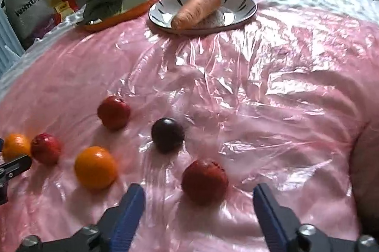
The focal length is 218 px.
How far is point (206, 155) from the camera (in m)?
0.172
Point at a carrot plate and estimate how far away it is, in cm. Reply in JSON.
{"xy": [240, 10], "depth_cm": 35.2}
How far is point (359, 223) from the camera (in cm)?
13.0
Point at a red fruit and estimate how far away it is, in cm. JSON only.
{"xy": [205, 182], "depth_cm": 14.2}
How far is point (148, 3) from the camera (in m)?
0.383
